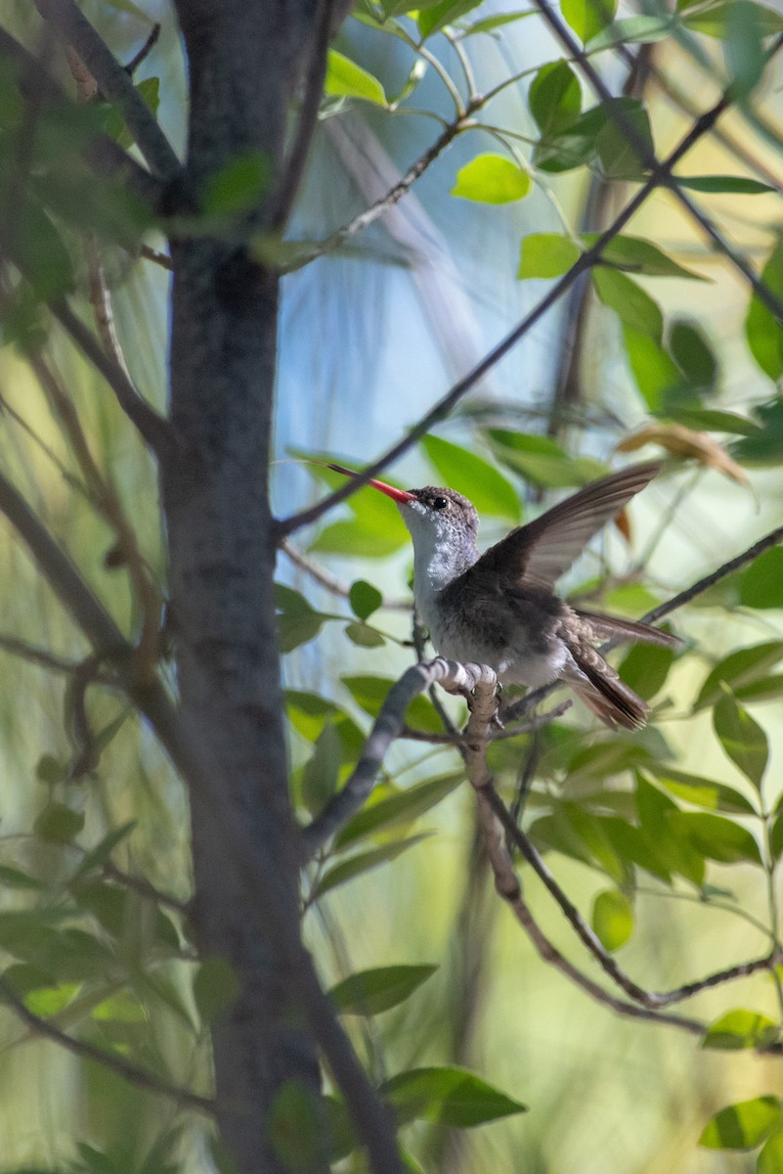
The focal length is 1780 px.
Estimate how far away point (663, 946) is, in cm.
52.4
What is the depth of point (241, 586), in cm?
28.1
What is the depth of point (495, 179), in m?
0.36
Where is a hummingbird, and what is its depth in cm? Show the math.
Position in the image: (522, 591)
Edge pixels: (329, 466), (648, 705)
Span in the image = √((648 − 329)² + (705 − 466)²) = 399 px
Physical span ≈ 10.0 cm
Distance = focal length × physical span / span in the image = 1780 × 10.0 / 399 = 44.6 cm
